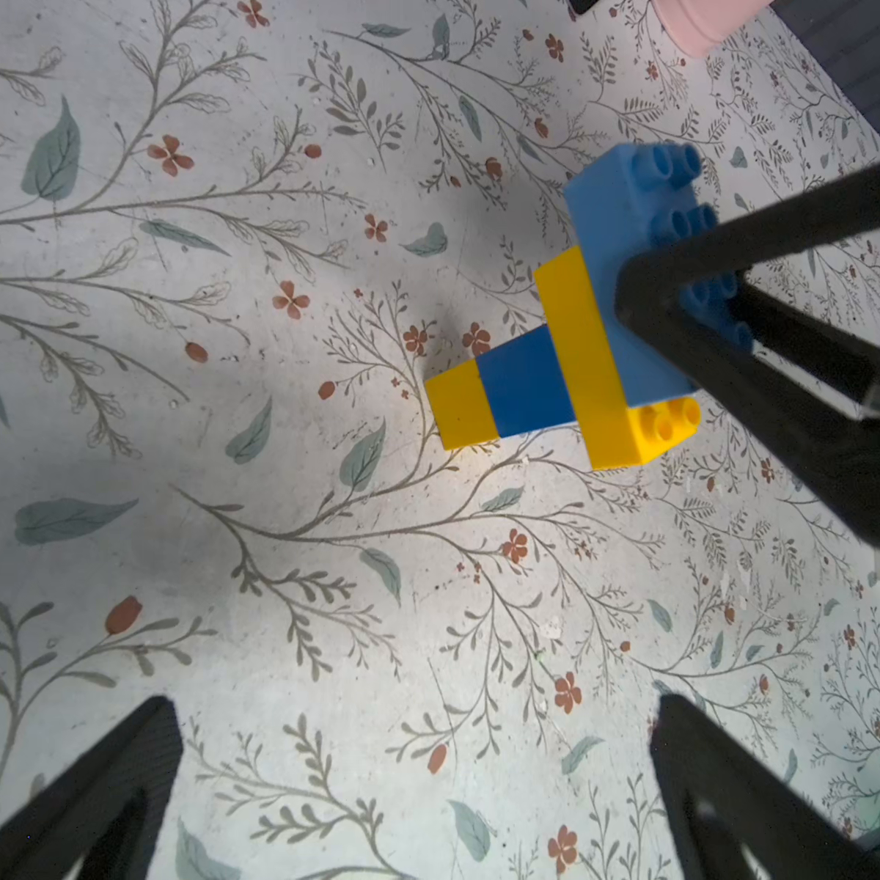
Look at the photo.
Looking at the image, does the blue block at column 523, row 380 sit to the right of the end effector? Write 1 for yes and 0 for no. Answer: 1
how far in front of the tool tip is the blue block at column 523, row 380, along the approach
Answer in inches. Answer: 4.1
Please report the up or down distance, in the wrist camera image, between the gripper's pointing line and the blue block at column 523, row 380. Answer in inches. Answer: up: 1.0
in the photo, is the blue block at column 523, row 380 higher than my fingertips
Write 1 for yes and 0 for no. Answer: 1
